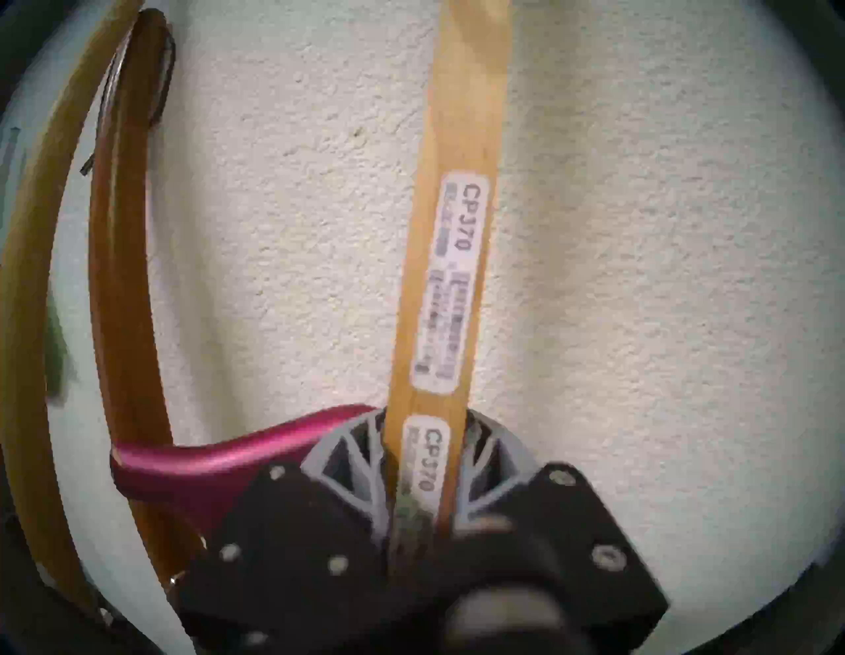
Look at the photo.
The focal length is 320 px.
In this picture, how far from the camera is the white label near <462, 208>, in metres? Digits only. 0.073
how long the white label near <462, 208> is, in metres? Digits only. 0.053
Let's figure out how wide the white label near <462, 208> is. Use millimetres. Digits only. 11
